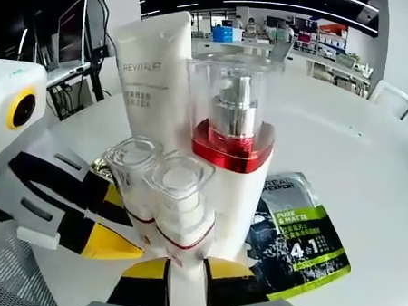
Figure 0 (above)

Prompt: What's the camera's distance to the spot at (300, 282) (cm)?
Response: 13.1 centimetres

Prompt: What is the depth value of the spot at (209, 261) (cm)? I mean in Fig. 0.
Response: 9.9 centimetres

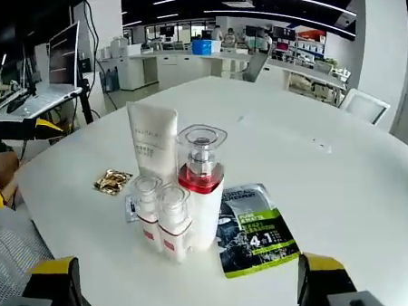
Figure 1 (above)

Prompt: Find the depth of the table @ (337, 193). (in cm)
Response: 32.6 centimetres

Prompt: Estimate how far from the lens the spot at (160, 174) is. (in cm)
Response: 18.2 centimetres

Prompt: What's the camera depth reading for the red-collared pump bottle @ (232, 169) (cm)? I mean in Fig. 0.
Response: 8.5 centimetres

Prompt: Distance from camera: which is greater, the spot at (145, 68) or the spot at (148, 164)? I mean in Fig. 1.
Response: The spot at (145, 68)

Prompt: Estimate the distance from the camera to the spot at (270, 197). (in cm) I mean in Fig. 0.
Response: 21.5 centimetres

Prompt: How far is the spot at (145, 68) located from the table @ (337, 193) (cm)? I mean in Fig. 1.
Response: 378.8 centimetres

